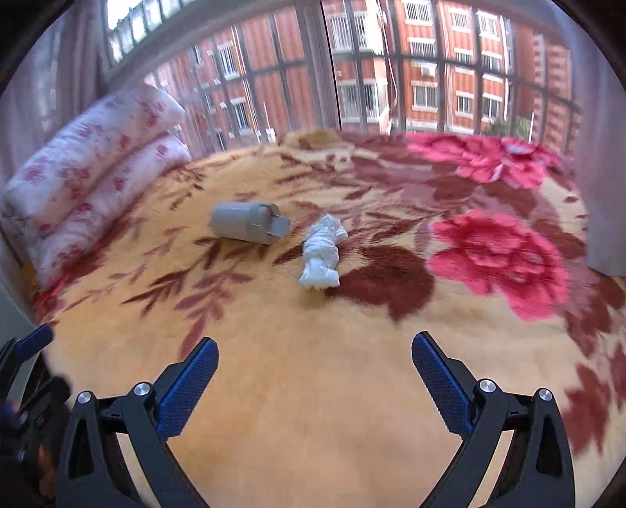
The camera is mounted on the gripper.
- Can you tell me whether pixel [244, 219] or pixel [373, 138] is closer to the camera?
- Pixel [244, 219].
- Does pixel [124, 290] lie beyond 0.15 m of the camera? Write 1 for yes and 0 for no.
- 1
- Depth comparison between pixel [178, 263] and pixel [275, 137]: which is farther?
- Pixel [275, 137].
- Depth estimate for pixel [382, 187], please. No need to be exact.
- Around 0.34 m.
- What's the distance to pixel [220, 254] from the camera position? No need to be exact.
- Around 0.29 m.
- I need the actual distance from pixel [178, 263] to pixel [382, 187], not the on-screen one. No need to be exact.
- Around 0.31 m.
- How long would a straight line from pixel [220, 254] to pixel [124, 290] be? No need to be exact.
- Around 0.16 m.
